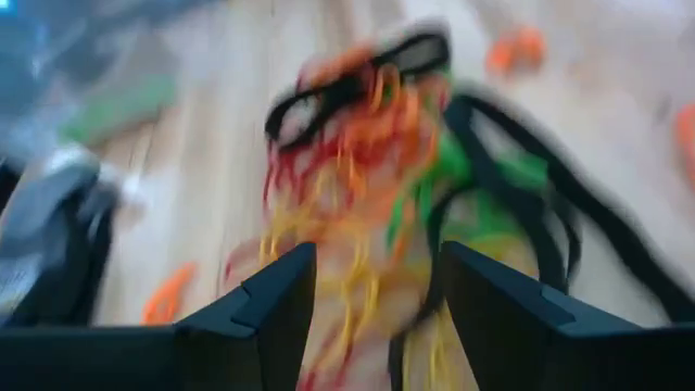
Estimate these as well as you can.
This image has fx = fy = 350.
Depth estimate for the spot at pixel 507,368, please.
A: 14 cm
B: 3 cm
C: 7 cm
D: 2 cm
Answer: C
What is the direct line distance between the spot at pixel 318,106 and the spot at pixel 582,238?
A: 18 cm
B: 40 cm
C: 85 cm
D: 9 cm
Answer: A
Out of the spot at pixel 42,76 and the spot at pixel 635,173, which is closer in?
A: the spot at pixel 635,173
B: the spot at pixel 42,76
Answer: A
Compute the depth of the spot at pixel 191,202 in camera coordinates.
A: 17 cm
B: 27 cm
Answer: B
Estimate depth: the spot at pixel 318,106.
A: 53 cm
B: 26 cm
C: 109 cm
Answer: B
Depth to the spot at pixel 278,187, please.
A: 24 cm
B: 47 cm
C: 13 cm
D: 6 cm
Answer: A
